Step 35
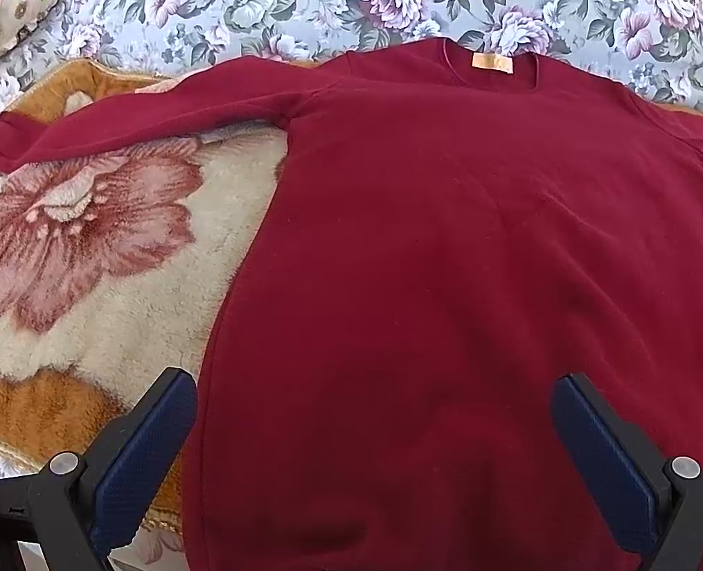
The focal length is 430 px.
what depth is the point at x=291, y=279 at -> About 20.8 cm.
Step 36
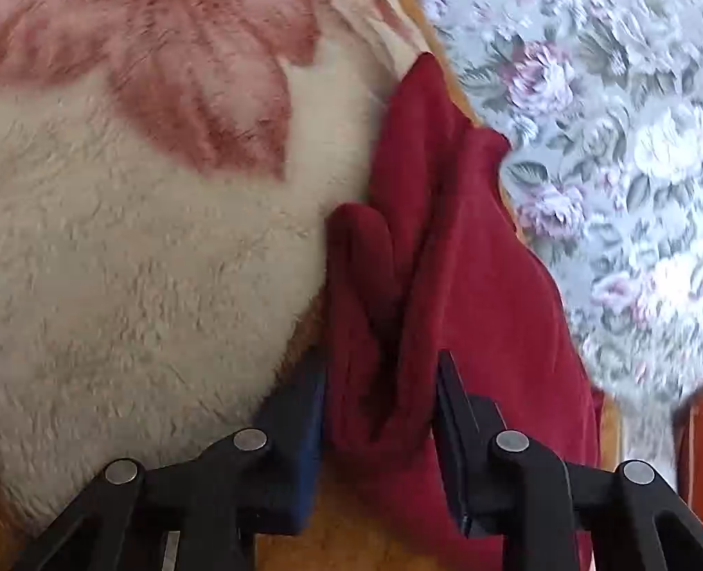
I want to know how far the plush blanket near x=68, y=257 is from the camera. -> Approximately 6.7 cm.
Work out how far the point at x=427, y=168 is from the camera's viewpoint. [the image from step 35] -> Maybe 26.0 cm.
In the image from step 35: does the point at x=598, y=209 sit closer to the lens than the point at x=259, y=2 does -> yes
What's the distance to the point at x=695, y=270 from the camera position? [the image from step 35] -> The depth is 19.6 cm.
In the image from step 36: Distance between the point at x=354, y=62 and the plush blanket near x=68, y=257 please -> 16.3 cm or so.
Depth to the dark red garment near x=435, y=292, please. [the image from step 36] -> 12.4 cm, roughly.
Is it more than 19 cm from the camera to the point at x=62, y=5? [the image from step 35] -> yes
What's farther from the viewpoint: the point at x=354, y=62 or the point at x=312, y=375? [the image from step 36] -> the point at x=354, y=62
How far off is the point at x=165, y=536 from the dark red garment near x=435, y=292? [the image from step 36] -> Roughly 9.6 cm in a straight line.
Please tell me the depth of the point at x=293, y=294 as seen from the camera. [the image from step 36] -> Estimated at 11.7 cm.
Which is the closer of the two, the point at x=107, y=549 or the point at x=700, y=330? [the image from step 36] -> The point at x=107, y=549 is the nearer one.
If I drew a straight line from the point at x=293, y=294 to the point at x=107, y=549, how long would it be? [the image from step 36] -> 8.1 cm
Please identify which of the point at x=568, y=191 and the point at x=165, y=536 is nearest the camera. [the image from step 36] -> The point at x=165, y=536, I think.
